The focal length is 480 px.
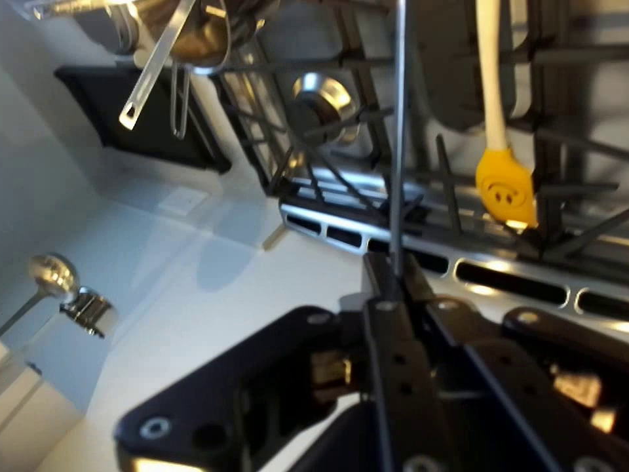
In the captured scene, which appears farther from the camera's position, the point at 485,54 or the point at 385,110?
the point at 385,110

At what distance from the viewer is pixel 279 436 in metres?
0.112

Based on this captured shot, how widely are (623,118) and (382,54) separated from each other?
0.257 meters

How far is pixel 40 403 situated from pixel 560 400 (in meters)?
0.890

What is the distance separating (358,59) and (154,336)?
2.008ft

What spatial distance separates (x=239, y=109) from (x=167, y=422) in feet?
2.396

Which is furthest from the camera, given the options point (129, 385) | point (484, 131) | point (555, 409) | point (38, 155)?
point (38, 155)

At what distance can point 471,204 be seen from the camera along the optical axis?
671 mm

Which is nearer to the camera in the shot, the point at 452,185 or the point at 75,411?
the point at 452,185

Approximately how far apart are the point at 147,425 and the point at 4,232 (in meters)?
1.253

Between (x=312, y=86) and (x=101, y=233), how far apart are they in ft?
2.414

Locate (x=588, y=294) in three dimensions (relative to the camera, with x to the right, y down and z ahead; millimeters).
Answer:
(327, 69, 585)

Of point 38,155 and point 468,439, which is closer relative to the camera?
point 468,439

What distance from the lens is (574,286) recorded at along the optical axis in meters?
0.589

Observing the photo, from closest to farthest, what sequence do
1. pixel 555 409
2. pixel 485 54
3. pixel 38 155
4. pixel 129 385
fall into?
pixel 555 409
pixel 485 54
pixel 129 385
pixel 38 155

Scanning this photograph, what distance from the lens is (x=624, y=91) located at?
45.6 cm

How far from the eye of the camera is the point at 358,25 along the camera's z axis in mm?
558

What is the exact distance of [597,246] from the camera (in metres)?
0.588

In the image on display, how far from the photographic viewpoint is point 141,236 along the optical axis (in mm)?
1095

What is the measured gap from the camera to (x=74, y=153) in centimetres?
121.0

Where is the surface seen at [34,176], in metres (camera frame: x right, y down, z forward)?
(-0.681, -0.144, 1.149)

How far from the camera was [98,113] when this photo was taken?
1127 millimetres

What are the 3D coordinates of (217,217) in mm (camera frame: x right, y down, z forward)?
(-212, -41, 1039)
